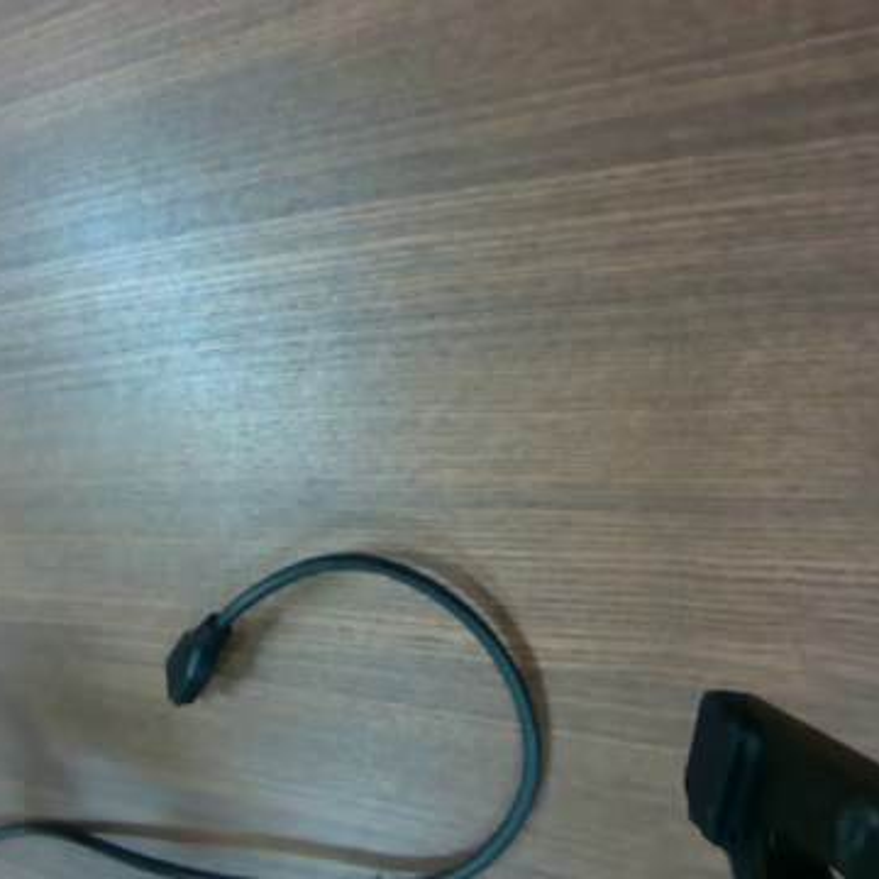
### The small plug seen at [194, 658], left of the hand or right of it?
left

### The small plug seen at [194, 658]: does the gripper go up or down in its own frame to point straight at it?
Go down.

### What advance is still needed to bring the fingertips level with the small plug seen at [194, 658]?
Roughly 16.4 centimeters ahead of the tips.

